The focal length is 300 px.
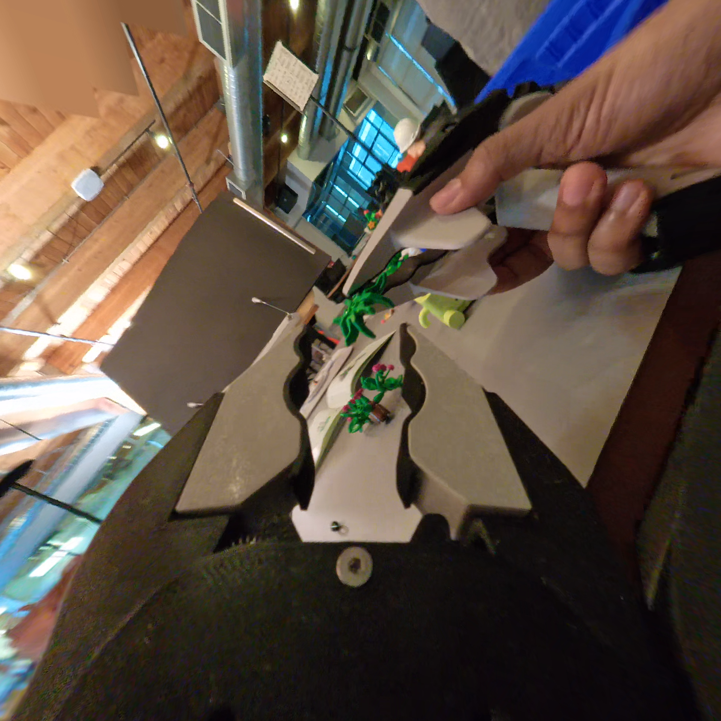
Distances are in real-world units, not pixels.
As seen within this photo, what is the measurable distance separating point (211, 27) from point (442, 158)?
3784 mm

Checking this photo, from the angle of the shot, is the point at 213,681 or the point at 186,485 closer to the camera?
the point at 213,681

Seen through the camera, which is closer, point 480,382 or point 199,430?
point 199,430

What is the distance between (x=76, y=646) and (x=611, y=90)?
20.9cm

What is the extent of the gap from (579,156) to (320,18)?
6.033 meters

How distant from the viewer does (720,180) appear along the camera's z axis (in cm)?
10.8

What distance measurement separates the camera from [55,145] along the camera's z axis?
256.2cm

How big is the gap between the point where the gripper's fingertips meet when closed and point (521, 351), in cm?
11.2

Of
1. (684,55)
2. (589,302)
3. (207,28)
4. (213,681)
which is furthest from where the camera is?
(207,28)

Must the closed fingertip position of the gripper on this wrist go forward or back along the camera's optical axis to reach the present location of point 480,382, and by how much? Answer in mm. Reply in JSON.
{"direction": "forward", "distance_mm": 57}

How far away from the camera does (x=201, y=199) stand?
473.0cm

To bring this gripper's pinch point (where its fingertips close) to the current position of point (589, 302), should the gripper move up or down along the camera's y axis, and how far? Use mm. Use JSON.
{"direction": "up", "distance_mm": 19}

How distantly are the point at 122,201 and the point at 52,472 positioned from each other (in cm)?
439.8

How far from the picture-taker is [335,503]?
280 millimetres

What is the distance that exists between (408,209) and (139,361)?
0.669 meters

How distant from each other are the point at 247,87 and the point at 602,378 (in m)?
4.365

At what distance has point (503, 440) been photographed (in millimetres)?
78

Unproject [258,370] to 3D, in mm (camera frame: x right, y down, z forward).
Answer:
(-35, 4, 103)

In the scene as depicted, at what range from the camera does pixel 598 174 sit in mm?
117

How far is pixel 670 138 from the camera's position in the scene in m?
0.117

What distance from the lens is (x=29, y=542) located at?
4398 mm

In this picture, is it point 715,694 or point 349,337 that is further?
point 349,337

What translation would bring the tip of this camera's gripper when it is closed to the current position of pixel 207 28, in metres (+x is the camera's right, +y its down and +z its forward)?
(-1.289, -2.783, 2.395)

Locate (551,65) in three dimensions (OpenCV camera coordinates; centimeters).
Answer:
(22.9, -35.4, 36.3)

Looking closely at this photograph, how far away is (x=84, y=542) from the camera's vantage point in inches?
178.42

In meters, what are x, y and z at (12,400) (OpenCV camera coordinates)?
(-3.718, 0.424, 3.236)

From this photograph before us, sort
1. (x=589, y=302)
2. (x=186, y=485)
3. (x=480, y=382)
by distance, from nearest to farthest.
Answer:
(x=186, y=485)
(x=589, y=302)
(x=480, y=382)
